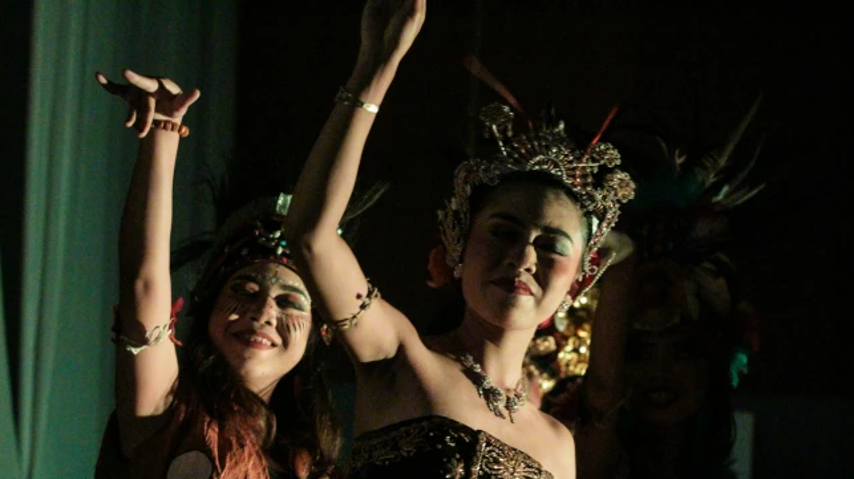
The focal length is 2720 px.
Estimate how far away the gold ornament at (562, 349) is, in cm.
686.7
